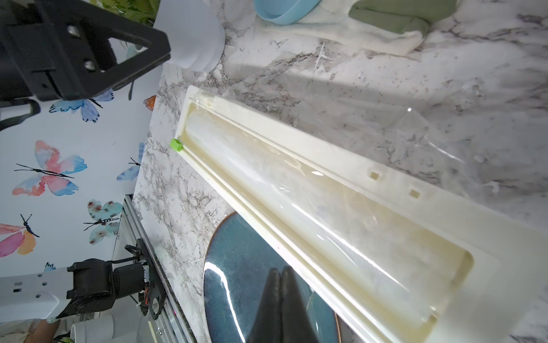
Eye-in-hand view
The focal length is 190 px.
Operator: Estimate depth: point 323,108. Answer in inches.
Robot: roughly 8.8 inches
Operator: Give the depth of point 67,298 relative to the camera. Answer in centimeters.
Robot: roughly 33.8 centimeters
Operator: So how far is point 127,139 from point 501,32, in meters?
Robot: roughly 0.787 meters
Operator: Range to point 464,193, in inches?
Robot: roughly 5.7 inches
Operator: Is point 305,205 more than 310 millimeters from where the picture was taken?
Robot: no
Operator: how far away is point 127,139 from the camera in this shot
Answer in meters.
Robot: roughly 0.608 meters
